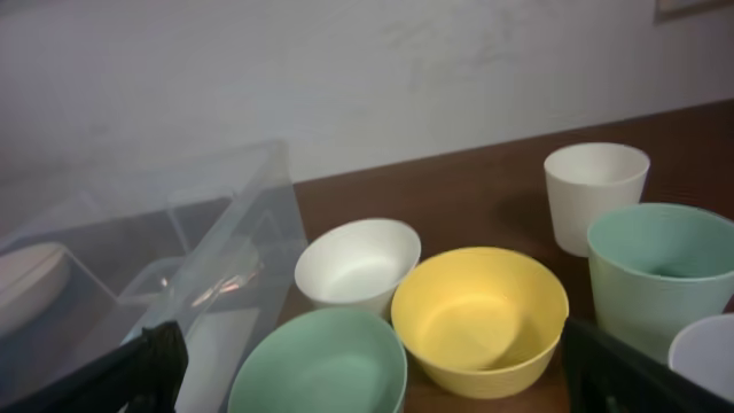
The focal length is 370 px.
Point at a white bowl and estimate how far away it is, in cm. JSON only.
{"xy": [356, 264], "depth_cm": 40.3}
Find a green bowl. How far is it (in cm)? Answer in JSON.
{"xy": [327, 366], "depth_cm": 29.7}
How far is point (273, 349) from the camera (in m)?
0.28
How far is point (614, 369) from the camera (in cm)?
7.4
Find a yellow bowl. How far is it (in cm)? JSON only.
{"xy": [479, 303], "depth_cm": 31.7}
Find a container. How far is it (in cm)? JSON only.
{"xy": [177, 231], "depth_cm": 48.6}
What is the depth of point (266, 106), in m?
0.60
